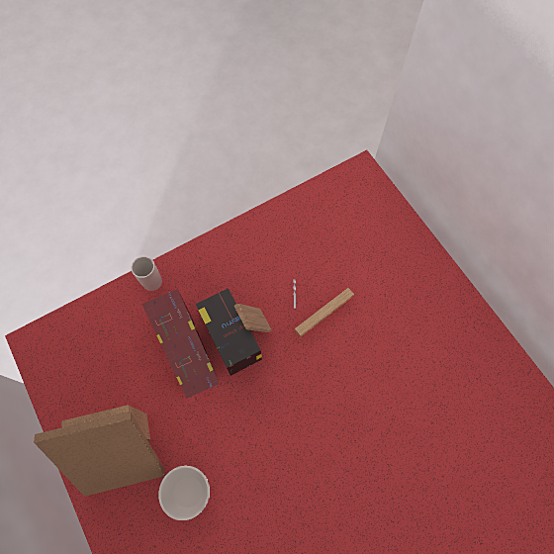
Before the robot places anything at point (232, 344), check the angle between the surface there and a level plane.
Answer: 0 degrees
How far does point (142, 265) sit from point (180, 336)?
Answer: 18.2 cm
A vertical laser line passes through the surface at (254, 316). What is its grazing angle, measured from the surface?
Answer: 25 degrees
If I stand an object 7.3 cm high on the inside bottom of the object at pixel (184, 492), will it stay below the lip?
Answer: No
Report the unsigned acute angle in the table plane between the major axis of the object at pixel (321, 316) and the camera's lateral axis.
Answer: 38 degrees
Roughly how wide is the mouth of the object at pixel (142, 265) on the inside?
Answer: 4.1 cm
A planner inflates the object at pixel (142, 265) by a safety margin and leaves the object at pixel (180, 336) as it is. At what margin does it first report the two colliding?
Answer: 7.0 cm
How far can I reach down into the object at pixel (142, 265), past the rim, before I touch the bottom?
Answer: 7.7 cm
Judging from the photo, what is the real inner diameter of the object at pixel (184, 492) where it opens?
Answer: 7.9 cm
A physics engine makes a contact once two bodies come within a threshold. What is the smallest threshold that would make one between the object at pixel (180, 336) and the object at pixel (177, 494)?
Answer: 12.5 cm
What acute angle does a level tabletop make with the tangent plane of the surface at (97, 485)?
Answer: 67 degrees
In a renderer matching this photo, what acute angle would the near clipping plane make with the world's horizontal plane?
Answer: 22 degrees
